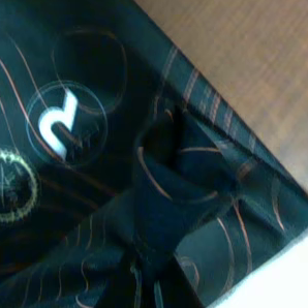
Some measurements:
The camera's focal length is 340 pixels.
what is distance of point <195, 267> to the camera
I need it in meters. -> 0.187m
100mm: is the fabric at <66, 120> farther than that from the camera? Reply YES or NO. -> YES
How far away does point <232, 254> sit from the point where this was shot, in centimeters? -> 18.6cm
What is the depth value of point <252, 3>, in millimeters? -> 166mm
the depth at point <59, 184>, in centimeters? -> 18.4cm
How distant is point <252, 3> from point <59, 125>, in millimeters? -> 117mm
